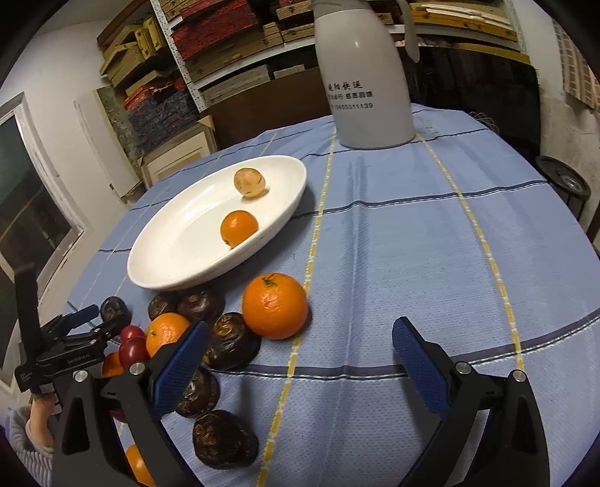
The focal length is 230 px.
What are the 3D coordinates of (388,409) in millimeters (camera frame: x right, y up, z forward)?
(49, -87, 102)

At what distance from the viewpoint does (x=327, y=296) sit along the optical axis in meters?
0.17

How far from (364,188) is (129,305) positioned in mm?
335

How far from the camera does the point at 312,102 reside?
0.93 m

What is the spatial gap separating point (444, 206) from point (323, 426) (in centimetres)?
21.3

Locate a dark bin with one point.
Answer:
(564, 182)

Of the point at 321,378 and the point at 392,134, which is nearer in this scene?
the point at 321,378

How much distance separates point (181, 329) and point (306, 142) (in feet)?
1.32

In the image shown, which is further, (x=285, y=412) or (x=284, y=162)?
(x=284, y=162)

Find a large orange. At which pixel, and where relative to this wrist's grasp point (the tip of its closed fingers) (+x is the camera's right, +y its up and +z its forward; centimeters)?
(275, 305), offset (-1.7, 0.6, 0.8)

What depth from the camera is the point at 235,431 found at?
3.85 inches

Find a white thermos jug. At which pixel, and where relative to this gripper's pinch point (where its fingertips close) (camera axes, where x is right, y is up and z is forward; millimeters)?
(366, 75), offset (89, 287, 110)

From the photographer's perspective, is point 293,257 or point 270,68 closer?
point 293,257

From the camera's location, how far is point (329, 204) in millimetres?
249

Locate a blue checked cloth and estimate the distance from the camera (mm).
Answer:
(431,244), 169 mm

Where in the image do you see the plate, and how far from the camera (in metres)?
(165,262), 0.259 metres

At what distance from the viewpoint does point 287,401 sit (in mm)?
122

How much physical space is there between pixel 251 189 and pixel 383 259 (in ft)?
0.62

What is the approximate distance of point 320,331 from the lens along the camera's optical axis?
0.15 meters

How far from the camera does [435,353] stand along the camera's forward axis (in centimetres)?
7.4

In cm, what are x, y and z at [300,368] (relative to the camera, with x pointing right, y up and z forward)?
(-0.1, -7.3, 13.7)

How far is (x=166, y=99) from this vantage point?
3.323ft
